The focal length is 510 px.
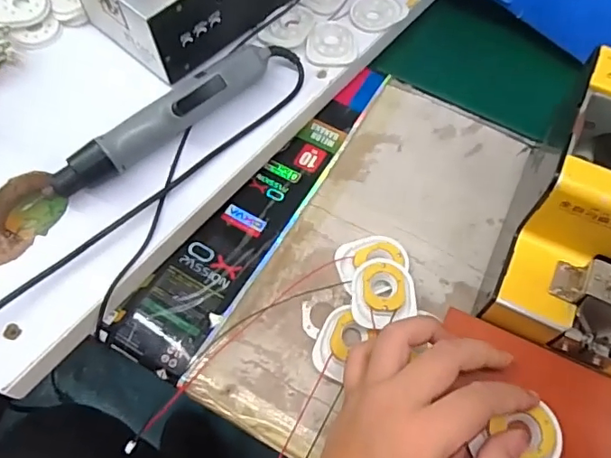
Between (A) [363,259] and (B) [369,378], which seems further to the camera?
(A) [363,259]

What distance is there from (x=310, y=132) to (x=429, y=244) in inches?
6.10

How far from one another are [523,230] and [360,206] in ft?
0.490

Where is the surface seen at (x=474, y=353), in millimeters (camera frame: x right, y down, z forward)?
(105, 77, 318)

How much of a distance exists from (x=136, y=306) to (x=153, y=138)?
13.5 cm

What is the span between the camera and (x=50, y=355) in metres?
0.380

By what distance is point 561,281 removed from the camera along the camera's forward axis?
328mm

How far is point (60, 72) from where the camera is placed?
1.668ft

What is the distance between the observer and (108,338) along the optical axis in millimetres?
406

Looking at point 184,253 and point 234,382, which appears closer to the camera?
point 234,382

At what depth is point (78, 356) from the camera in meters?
1.109

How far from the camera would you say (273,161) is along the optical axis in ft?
1.560

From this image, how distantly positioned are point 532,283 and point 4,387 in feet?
1.182

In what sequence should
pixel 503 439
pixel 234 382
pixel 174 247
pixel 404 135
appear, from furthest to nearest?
pixel 404 135 > pixel 174 247 > pixel 234 382 > pixel 503 439

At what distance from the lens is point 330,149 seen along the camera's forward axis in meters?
0.479

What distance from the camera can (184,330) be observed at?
400mm

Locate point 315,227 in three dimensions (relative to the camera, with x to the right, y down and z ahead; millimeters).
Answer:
(9, -2, 445)

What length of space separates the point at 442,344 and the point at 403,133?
0.231 meters

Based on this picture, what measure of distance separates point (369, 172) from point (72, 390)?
2.976 ft

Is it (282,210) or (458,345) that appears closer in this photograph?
(458,345)

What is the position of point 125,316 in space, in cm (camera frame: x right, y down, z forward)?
(-13.8, 6.7, 41.0)

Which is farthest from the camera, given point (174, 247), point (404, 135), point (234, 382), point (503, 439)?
point (404, 135)

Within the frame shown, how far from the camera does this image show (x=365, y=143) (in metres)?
0.479
